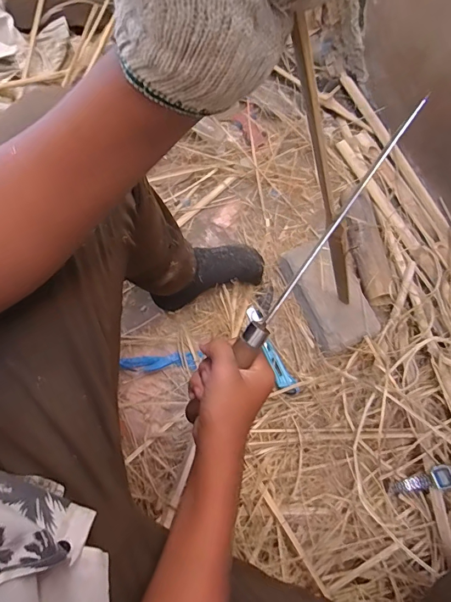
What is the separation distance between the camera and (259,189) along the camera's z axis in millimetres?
842

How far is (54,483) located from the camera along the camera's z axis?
0.335 metres

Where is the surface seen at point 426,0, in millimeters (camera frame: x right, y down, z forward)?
(359, -536, 705)

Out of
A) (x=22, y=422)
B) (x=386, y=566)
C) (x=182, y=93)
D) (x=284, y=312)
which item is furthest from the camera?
(x=284, y=312)

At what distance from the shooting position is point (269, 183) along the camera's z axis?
849 mm

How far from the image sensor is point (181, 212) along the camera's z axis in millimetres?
831

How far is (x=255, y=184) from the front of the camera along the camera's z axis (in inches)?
33.35

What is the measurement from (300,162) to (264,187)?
0.100m

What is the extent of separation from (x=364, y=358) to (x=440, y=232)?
313 millimetres

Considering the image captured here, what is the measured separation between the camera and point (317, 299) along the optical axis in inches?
28.11

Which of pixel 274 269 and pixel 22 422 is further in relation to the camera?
pixel 274 269

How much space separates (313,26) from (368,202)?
0.511 m

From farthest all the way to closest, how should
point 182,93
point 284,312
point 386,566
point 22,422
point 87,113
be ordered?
point 284,312, point 386,566, point 22,422, point 87,113, point 182,93

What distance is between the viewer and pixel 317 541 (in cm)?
61.4

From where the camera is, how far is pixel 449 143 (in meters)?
0.760

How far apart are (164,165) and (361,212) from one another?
426 mm

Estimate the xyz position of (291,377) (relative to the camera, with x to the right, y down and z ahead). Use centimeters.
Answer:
(11.4, 13.3, 68.5)

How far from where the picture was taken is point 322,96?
2.991ft

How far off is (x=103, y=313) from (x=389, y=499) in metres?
0.574

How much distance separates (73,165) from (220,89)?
0.090 metres

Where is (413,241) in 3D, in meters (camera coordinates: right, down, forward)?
(0.372, -0.116, 0.779)

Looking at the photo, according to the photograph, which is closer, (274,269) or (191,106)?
(191,106)

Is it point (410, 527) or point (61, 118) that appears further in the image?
point (410, 527)
